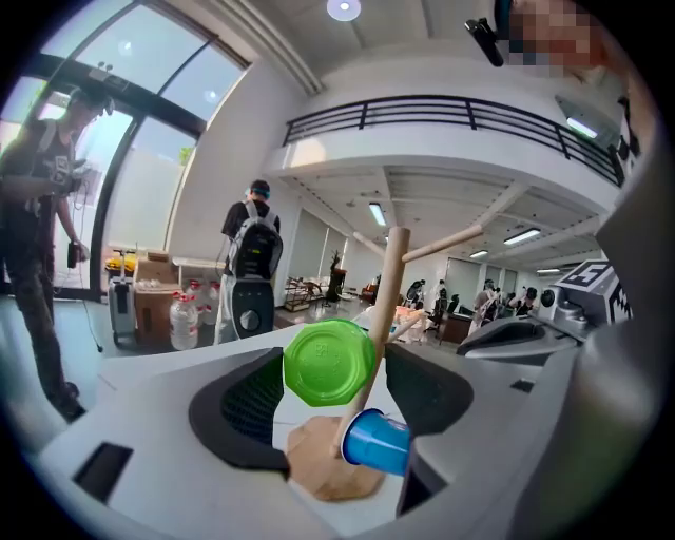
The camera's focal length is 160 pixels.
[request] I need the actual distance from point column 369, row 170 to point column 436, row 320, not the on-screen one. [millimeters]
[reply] 4092 millimeters
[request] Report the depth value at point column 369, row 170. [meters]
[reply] 2.289 meters
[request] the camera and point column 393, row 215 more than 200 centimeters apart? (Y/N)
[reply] Y
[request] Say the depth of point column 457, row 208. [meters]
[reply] 2.666 meters
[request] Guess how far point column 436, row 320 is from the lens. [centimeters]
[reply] 385.9 centimeters
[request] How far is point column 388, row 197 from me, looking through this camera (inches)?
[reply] 104.9 inches
